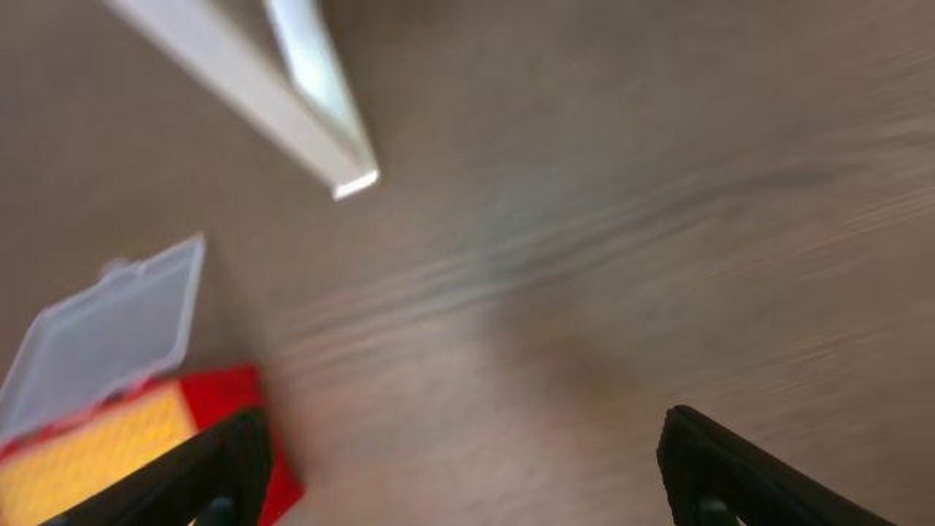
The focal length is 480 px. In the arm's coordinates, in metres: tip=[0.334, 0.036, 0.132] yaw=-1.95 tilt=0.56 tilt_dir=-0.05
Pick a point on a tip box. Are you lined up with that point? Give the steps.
Tip box: pixel (101, 424)
Spot straight below the gripper: (525, 336)
Offset right in the picture: about -0.196 m
Offset up in the picture: about -0.045 m
Picture right, in the arm's axes = (cos(yaw), sin(yaw)) = (cos(-1.95), sin(-1.95)) = (-0.370, -0.929)
Picture up, in the arm's axes = (-sin(yaw), cos(yaw)) = (0.929, -0.370)
Move = offset right * picture right + offset up * picture up = -0.196 * (-0.370, -0.929) + (-0.045) * (0.929, -0.370) = (0.031, 0.199) m
Goal = tip + move = (0.334, 0.036) + (0.031, 0.199) = (0.365, 0.235) m
Length of the move = sqrt(0.031^2 + 0.199^2) = 0.201 m
Lined up (within 0.02 m)? 0.201 >= 0.02, so no
